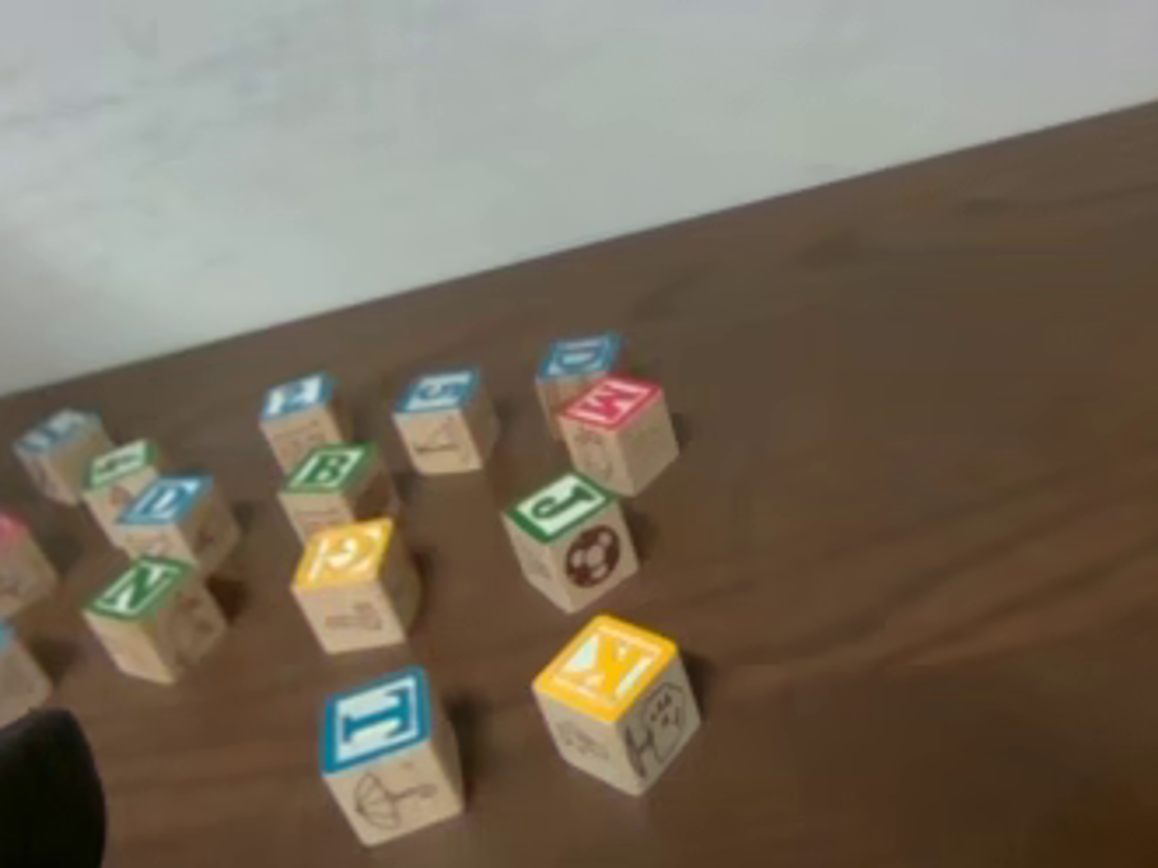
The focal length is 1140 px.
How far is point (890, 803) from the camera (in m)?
0.281
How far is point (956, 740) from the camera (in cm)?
29.3
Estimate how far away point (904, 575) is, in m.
0.349
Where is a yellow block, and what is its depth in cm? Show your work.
Location: (610, 663)
Edge pixels: (570, 704), (644, 630)
Apparent span = √((644 - 570)² + (704 - 630)²) = 105 px
True span ≈ 2.8 cm
Distance from the camera = focal length · true span / apparent span = 1140 · 2.8 / 105 = 30.4 cm
